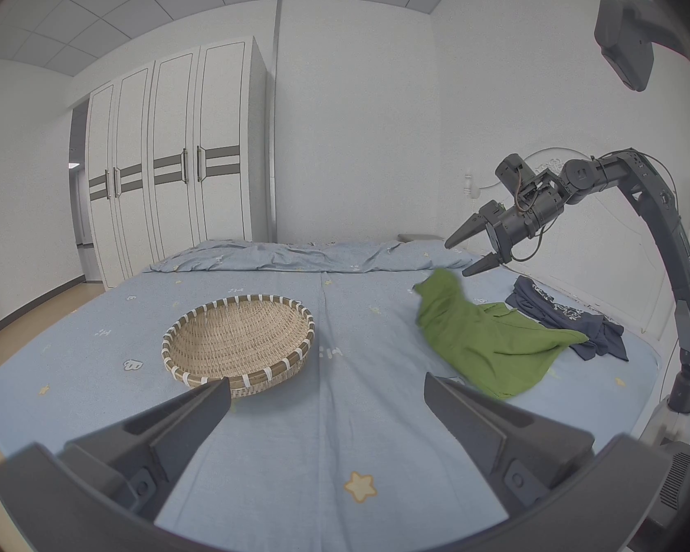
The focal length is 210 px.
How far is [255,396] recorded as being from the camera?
287 mm

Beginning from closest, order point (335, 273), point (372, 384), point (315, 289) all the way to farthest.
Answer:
point (372, 384) → point (315, 289) → point (335, 273)

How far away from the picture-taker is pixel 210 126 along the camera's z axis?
103.8 cm

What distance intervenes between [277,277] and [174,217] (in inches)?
42.86

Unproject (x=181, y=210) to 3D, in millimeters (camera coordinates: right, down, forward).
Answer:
(-1121, -460, 1181)

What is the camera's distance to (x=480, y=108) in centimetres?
111.2

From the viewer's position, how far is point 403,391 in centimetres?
32.2

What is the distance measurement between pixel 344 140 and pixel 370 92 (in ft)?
1.76

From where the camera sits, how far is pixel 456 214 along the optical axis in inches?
64.73

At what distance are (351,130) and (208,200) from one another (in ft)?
4.33

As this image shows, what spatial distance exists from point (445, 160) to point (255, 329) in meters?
2.04

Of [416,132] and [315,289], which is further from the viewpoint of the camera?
[416,132]

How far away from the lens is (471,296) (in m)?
0.70

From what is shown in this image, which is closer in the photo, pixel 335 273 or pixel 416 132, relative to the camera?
pixel 335 273

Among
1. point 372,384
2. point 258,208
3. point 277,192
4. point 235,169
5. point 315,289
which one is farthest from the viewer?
point 277,192

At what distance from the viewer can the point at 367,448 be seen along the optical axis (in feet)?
0.74

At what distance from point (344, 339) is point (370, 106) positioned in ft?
6.60

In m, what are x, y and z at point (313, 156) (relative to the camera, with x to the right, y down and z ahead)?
(-0.264, -1.033, 1.680)

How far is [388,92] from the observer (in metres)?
1.55

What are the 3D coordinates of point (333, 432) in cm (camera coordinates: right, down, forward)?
(-1.2, 21.1, 24.6)

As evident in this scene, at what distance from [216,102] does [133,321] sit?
4.610 feet

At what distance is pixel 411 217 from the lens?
1.96 metres

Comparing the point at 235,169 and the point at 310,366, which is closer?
the point at 310,366
